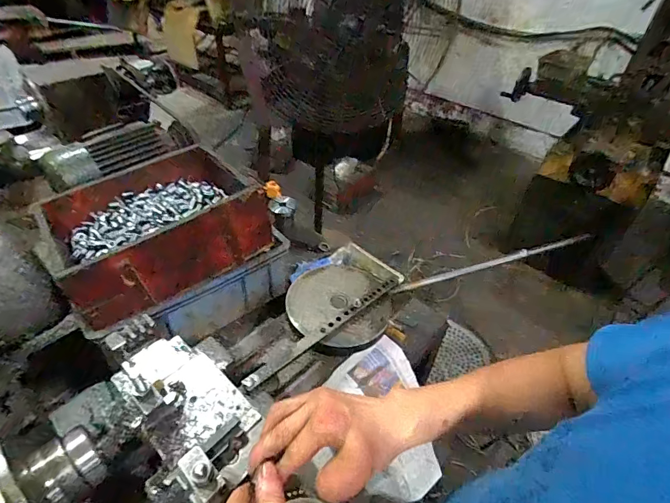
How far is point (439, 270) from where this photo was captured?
6.567 ft

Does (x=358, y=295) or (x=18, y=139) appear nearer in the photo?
(x=358, y=295)

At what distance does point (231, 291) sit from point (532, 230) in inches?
70.54

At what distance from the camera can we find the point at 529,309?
190.5 cm

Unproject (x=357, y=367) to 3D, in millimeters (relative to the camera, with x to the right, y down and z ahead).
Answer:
(43, 219, 737)

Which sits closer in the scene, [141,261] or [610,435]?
[610,435]

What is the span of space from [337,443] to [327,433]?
0.038 feet

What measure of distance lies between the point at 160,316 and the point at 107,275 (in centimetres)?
12.9

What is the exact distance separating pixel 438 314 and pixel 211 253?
54.41 inches

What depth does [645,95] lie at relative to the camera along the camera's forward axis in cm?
171.8

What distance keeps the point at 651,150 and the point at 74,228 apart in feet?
6.784

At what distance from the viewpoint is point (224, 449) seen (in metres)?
0.455

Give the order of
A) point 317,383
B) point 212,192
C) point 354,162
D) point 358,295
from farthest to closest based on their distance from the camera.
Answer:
point 354,162 → point 212,192 → point 358,295 → point 317,383

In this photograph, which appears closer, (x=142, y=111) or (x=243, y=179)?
(x=243, y=179)

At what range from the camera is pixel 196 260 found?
0.708 meters

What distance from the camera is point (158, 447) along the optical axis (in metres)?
0.462

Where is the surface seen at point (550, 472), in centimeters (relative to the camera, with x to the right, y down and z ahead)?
(13.9, 14.2, 25.0)

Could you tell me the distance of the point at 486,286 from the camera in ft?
6.210

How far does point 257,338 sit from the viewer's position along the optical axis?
0.675 metres

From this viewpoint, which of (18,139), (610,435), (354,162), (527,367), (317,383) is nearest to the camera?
(610,435)

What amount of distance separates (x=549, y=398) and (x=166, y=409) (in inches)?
17.15

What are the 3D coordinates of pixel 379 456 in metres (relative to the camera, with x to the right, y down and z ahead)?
(0.036, 0.165, 0.314)

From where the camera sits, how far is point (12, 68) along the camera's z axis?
215.7 cm
